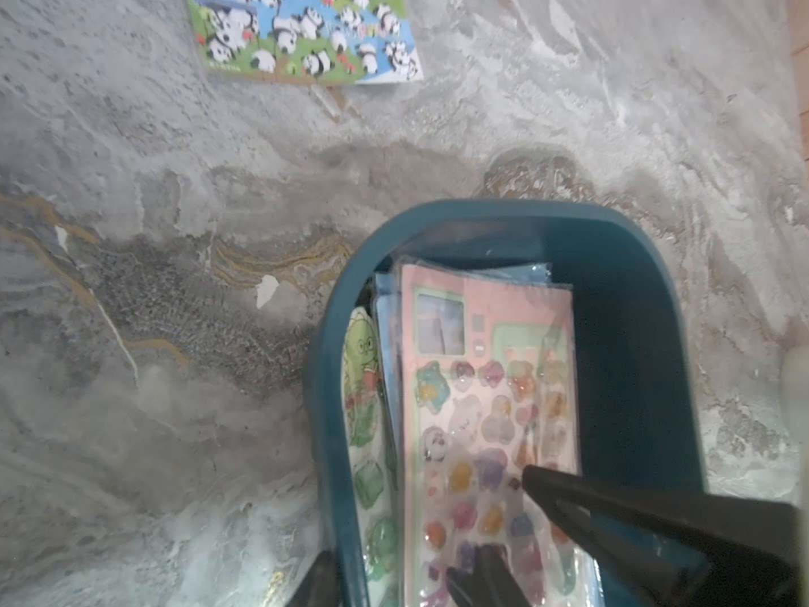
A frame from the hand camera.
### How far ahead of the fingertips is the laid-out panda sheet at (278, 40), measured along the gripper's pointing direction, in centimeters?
Something like 12.8 centimeters.

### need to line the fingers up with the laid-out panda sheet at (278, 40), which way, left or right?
Left, as far as I can tell.

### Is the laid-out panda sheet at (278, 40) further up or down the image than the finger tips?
The laid-out panda sheet at (278, 40) is further up in the image.

